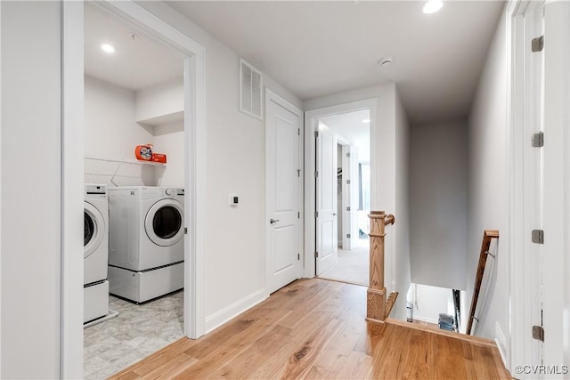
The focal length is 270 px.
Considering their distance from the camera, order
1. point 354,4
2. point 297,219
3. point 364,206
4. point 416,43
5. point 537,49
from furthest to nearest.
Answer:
point 364,206
point 297,219
point 416,43
point 354,4
point 537,49

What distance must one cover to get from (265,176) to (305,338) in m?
1.61

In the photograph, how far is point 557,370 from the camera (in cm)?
145

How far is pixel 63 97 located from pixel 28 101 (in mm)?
151

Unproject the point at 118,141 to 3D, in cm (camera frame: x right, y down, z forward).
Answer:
(-221, -64, 358)

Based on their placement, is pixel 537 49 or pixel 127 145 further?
pixel 127 145

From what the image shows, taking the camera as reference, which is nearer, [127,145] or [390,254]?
[390,254]

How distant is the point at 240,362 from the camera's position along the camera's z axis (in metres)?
1.79

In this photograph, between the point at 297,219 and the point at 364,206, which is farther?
the point at 364,206

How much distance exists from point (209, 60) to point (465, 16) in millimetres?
1999

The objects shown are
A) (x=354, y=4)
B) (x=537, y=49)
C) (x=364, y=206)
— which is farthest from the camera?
(x=364, y=206)

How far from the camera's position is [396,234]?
11.1 feet

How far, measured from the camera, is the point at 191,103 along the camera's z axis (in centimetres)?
211

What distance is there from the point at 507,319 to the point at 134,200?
3.29 m

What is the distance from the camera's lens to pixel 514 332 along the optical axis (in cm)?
161

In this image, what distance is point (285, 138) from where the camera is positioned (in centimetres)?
337

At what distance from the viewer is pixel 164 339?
210cm

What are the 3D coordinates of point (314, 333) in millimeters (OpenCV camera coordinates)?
(241, 1156, 2188)

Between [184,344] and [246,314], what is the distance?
65cm

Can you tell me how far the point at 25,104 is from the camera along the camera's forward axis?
1265 millimetres

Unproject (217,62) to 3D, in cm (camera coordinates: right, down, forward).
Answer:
(-58, -110, 235)

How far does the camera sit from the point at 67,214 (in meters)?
1.39

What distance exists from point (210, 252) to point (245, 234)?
0.49m
